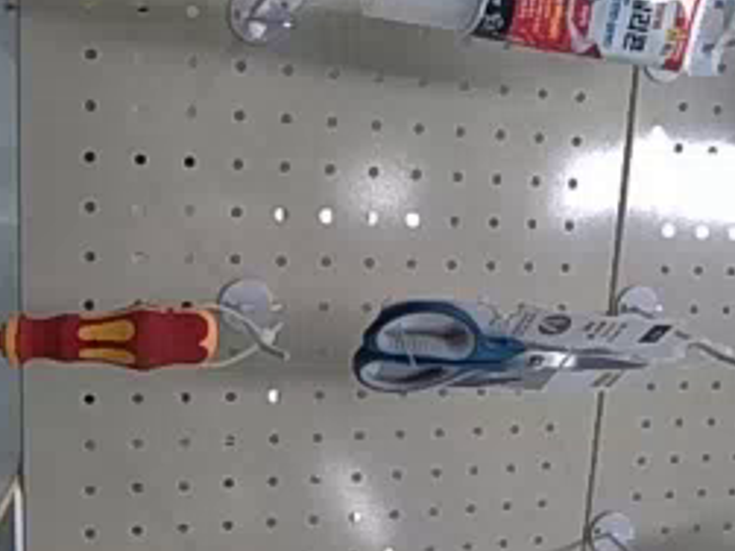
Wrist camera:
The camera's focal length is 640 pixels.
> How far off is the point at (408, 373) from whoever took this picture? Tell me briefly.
From where the picture was taken, the point at (408, 373) is about 35.5cm away.
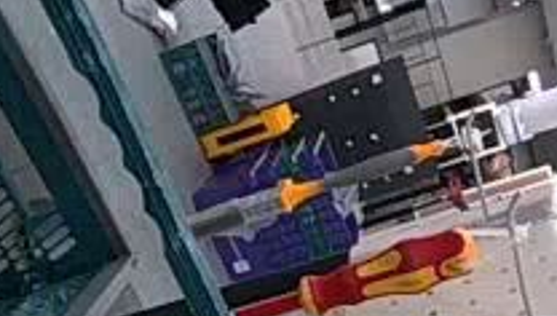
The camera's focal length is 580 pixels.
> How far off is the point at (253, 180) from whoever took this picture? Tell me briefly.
From where the picture was taken, the point at (253, 180) is about 266.2cm away.
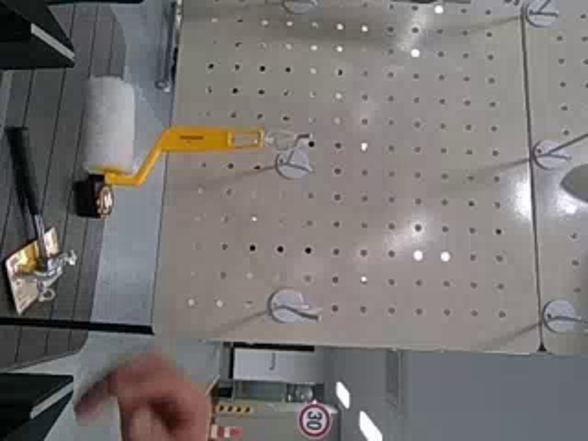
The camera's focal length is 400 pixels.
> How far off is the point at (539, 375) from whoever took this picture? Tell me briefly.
From where the picture was taken, the point at (539, 375) is about 233.4cm away.
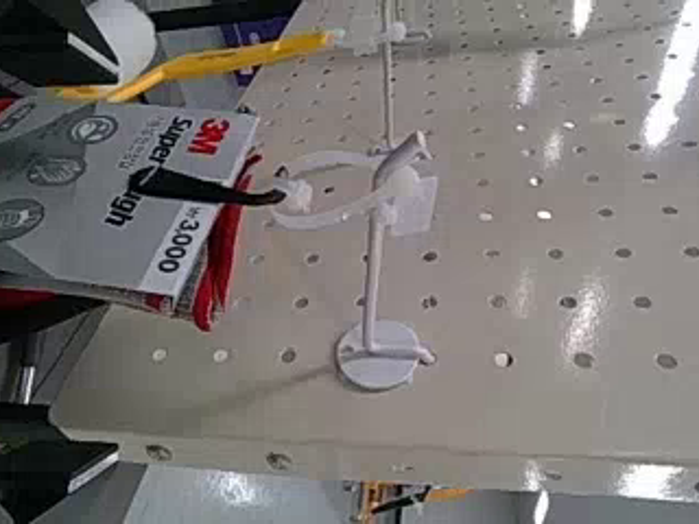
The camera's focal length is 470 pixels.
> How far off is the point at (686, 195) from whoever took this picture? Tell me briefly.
From where the picture was taken, the point at (686, 195) is about 23.2cm away.
